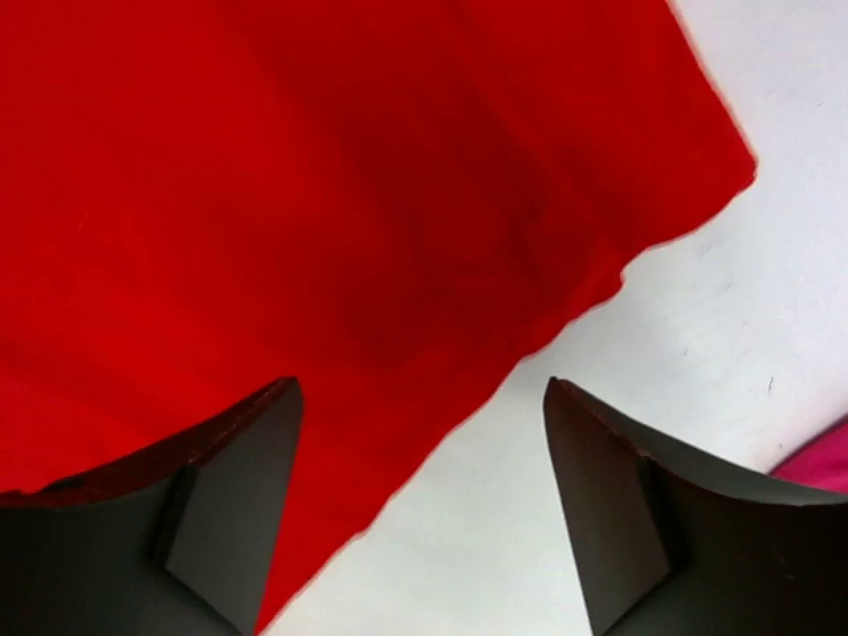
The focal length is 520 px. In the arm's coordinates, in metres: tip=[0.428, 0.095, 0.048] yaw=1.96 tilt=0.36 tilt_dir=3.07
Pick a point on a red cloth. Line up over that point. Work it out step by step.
Red cloth: at (366, 199)
Going straight down, the gripper lands at: (401, 315)
Gap right in the image: about -0.009 m
Gap up in the image: about 0.043 m
Image right, in the arm's axes = (cos(yaw), sin(yaw)) = (cos(1.96), sin(1.96)) = (-0.379, 0.925)
Image up, in the arm's axes = (-sin(yaw), cos(yaw)) = (-0.925, -0.379)
Move = gap right * image right + gap up * image up = -0.009 * (-0.379, 0.925) + 0.043 * (-0.925, -0.379) = (-0.036, -0.025) m
Goal = tip + move = (0.428, 0.095) + (-0.036, -0.025) = (0.392, 0.070) m
Length of the move = sqrt((-0.036)^2 + (-0.025)^2) = 0.044 m
Lined up already (within 0.02 m)? 0.044 >= 0.02, so no
